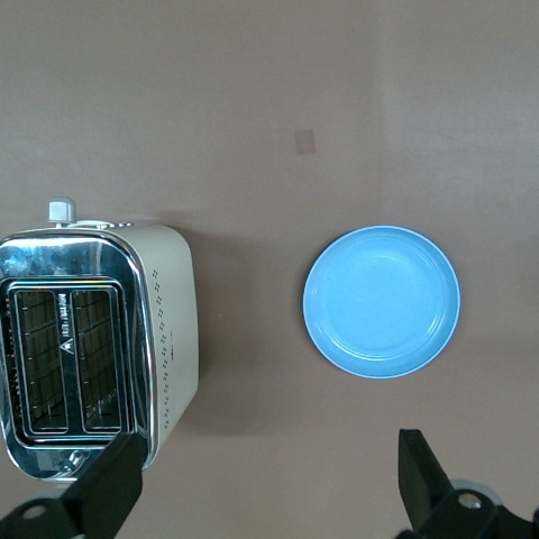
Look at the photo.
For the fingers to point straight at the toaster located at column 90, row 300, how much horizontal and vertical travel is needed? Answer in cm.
The move is 19.3 centimetres to the left and 1.5 centimetres up.
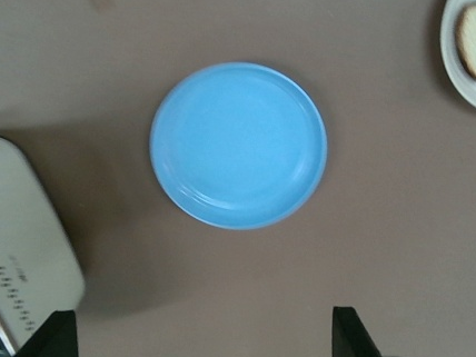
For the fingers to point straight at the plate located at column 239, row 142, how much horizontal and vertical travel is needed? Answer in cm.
The move is 1.5 centimetres to the right and 4.4 centimetres up.
